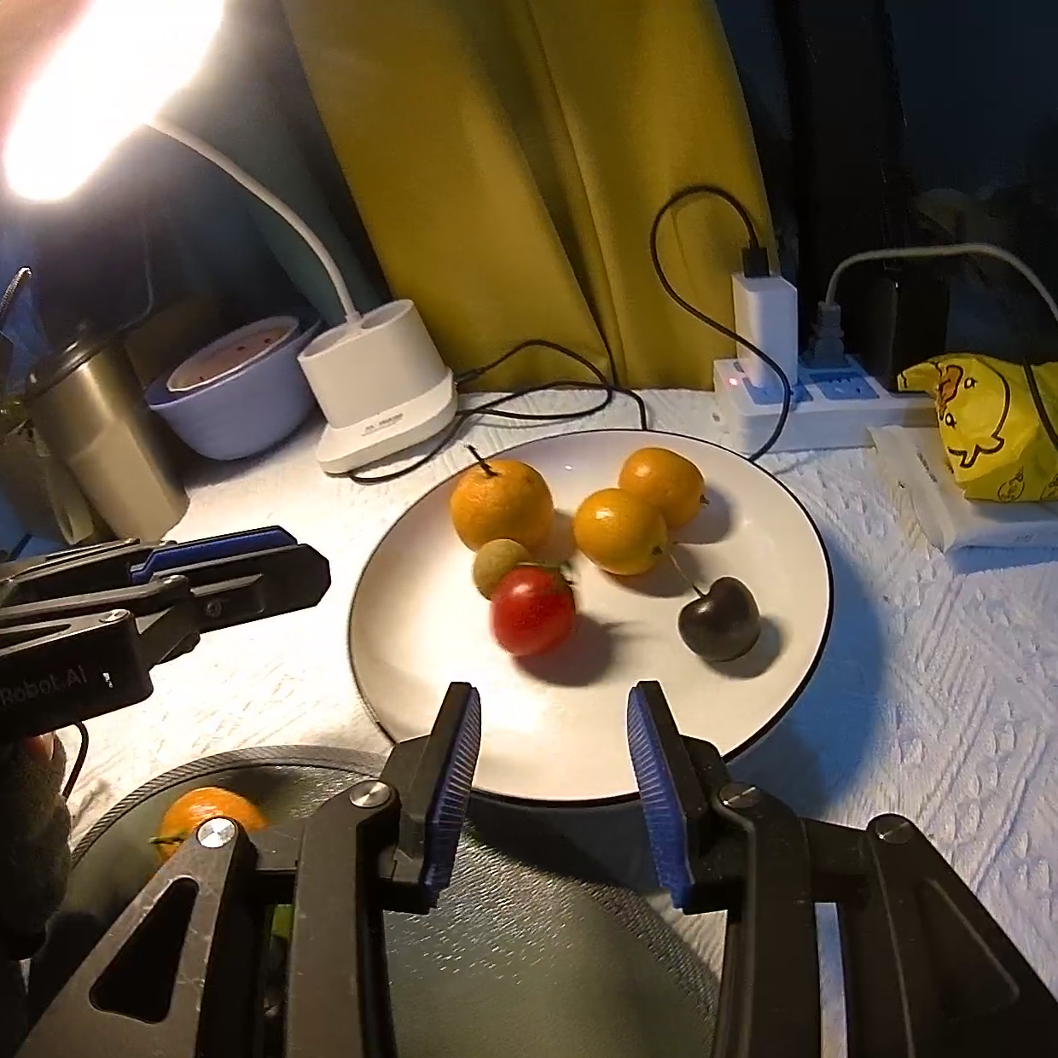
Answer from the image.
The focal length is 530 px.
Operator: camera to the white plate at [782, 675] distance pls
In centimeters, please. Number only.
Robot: 14.8
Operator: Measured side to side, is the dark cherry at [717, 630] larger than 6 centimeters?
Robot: Nope.
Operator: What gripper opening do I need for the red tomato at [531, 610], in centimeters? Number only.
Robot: 2.9
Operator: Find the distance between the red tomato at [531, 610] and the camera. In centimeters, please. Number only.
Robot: 17.0
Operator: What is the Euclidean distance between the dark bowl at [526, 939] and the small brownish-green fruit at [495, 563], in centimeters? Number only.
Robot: 12.8
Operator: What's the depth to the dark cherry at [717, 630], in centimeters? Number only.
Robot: 16.2
